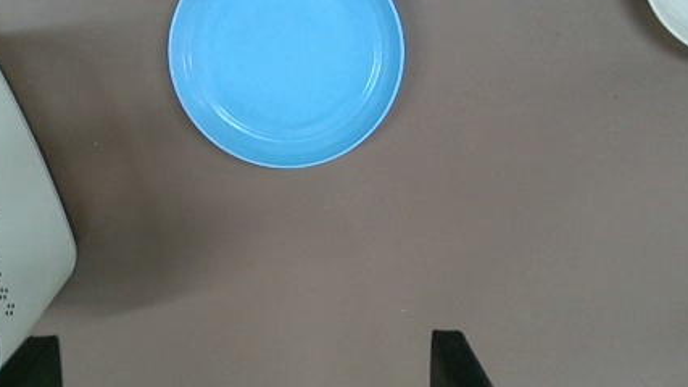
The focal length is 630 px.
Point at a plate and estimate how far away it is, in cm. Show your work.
Pixel: (287, 34)
Edge pixels: (169, 50), (403, 50)
Size in the image = 403 - 169 = 234 px
Real size ≈ 19.9 cm
Distance = focal length * real size / size in the image = 630 * 19.9 / 234 = 53.6 cm
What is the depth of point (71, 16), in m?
0.544
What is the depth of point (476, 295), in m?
0.602
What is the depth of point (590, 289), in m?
0.600
